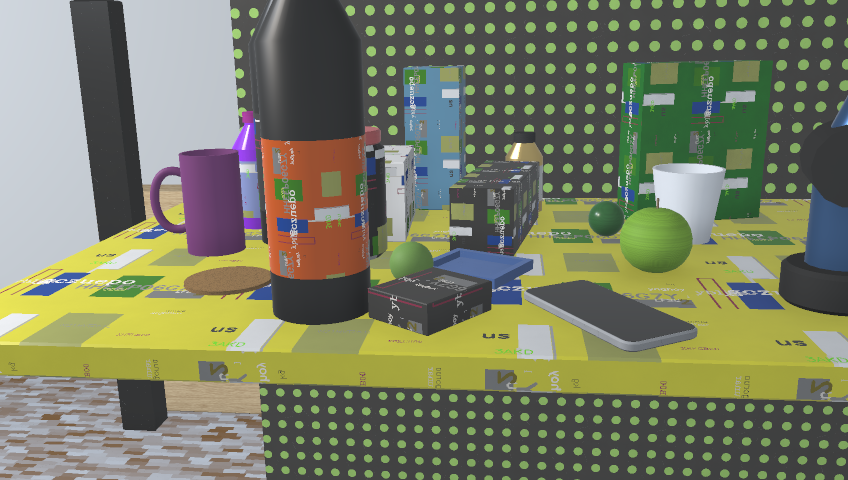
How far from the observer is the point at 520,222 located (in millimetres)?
879

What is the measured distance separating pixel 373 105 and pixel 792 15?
74.2 cm

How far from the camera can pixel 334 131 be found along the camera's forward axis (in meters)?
0.613

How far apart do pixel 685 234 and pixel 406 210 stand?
332mm

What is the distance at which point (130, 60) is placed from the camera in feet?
12.885

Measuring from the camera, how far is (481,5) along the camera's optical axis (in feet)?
4.451

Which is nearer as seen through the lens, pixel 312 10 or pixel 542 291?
pixel 312 10

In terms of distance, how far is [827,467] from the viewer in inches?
58.87

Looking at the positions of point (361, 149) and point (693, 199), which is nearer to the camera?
point (361, 149)

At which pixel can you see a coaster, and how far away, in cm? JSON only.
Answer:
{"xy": [227, 280], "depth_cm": 76.3}

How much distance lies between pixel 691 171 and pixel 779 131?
540mm

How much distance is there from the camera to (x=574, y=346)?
1.937ft

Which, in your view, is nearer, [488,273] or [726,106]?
[488,273]

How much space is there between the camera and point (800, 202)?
109.9 centimetres

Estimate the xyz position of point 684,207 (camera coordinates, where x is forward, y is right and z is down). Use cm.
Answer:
(86.6, 29.4, -3.7)

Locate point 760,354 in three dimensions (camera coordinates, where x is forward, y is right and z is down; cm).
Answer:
(56.9, 25.0, 8.5)

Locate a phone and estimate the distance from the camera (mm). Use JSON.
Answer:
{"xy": [611, 315], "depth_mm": 632}

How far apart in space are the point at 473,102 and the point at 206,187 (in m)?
0.671

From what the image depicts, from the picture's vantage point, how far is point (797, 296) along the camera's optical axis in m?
0.662
